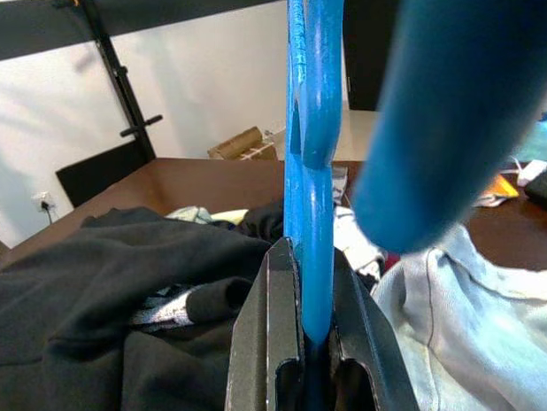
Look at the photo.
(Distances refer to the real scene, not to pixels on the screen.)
Length of the straight line joining pixel x=362, y=396 and pixel x=273, y=333? A rough figure will do. Reply in plain English.
Close to 2 centimeters.
Estimate the distance between the camera and pixel x=244, y=354. A rough figure will do. Reply in plain English.
Roughly 7 centimeters from the viewpoint.
How far is pixel x=111, y=323 located from pixel x=75, y=398? A rough figure will do. Reply in plain English.
Looks like 4 centimeters.
Give the depth of pixel x=273, y=333 relative to the camera. A rough figure will do. Reply in plain English.
Roughly 7 centimeters from the viewpoint.
distance from camera to pixel x=362, y=396? A rough figure will do. Reply in plain English.
It's roughly 6 centimeters from the lens.
From the camera, how far is pixel x=506, y=138? A rough figure will do. Reply in plain English.
Approximately 7 centimeters.
